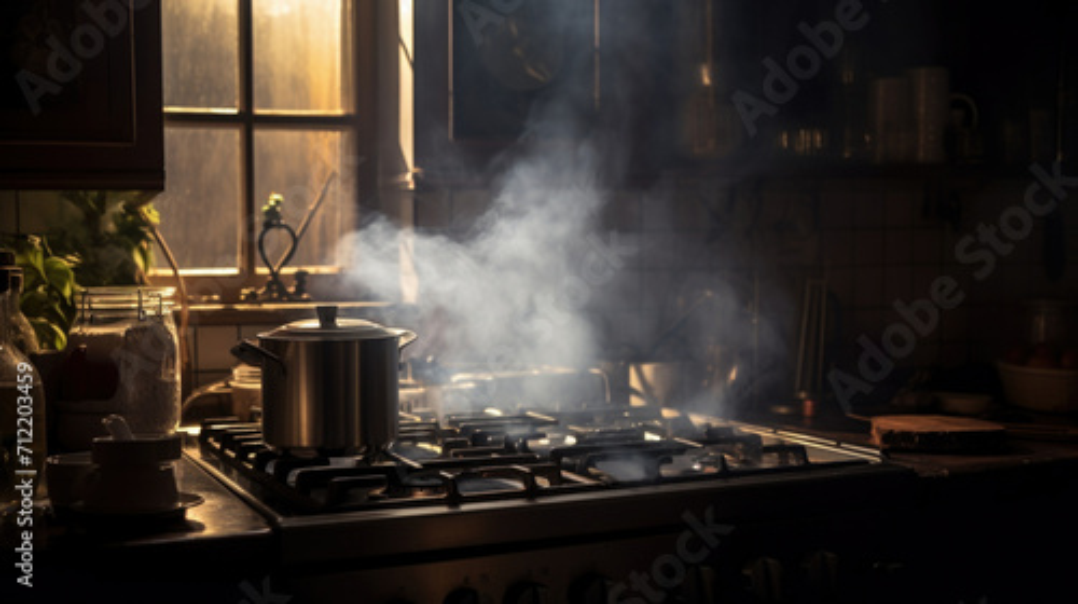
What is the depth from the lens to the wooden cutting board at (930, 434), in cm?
208.0
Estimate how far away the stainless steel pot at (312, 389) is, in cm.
163.2
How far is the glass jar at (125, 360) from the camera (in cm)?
191.4
